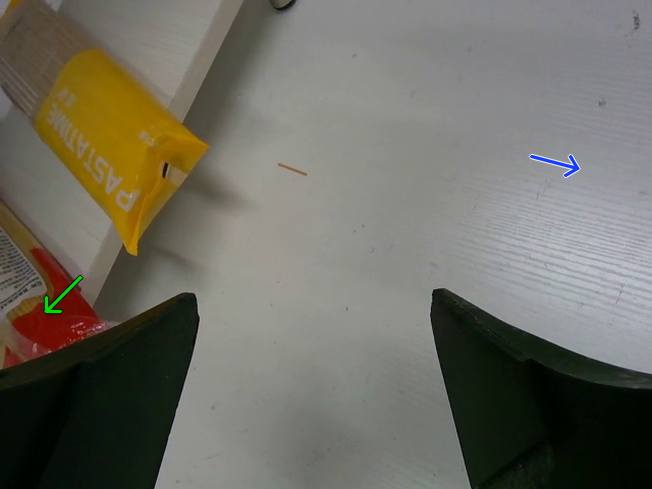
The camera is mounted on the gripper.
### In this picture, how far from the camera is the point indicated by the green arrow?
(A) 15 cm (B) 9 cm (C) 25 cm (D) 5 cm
(C) 25 cm

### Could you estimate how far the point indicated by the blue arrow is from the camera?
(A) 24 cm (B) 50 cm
(A) 24 cm

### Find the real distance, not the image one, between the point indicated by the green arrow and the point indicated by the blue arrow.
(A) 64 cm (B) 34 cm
(B) 34 cm

